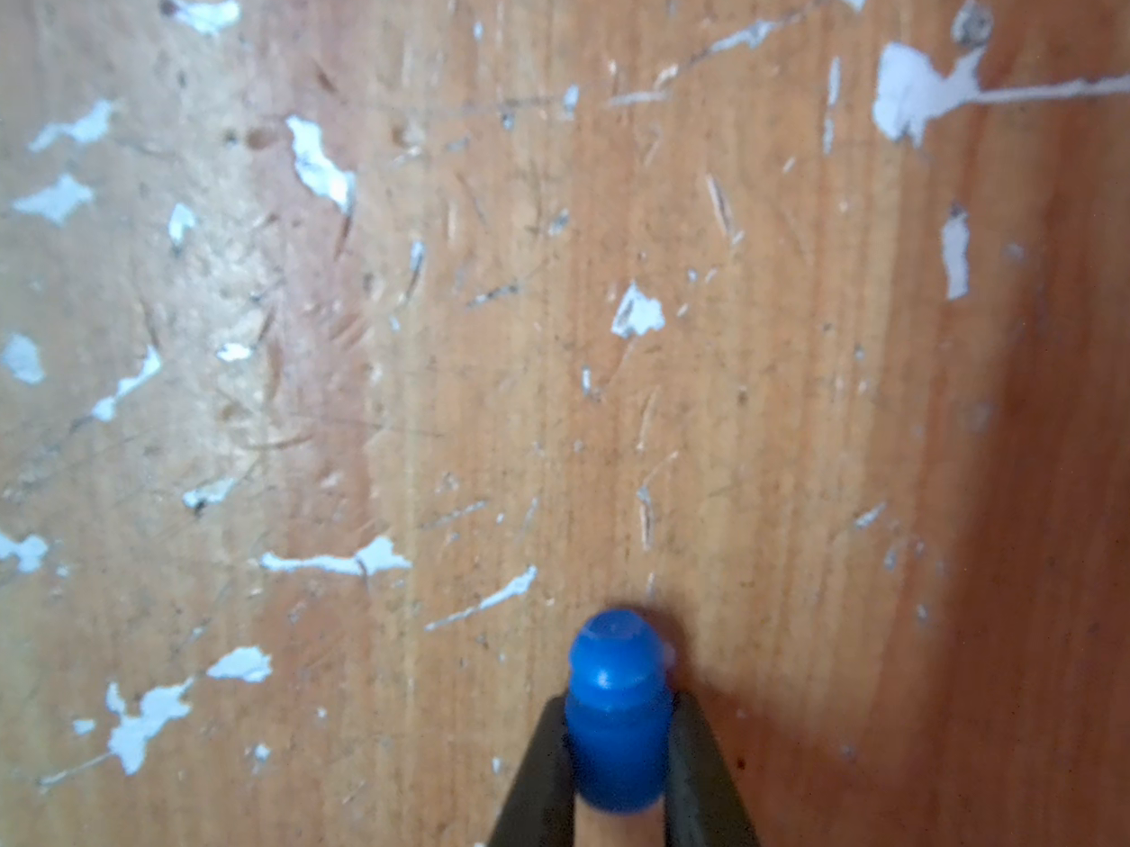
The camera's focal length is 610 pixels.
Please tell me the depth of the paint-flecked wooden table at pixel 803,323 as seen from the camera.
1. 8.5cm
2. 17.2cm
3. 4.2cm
1
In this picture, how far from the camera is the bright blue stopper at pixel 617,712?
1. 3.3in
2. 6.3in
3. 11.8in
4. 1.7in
1
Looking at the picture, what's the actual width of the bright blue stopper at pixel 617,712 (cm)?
1.5cm
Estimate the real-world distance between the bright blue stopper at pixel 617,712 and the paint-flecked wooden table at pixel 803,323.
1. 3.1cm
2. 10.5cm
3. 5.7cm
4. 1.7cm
3
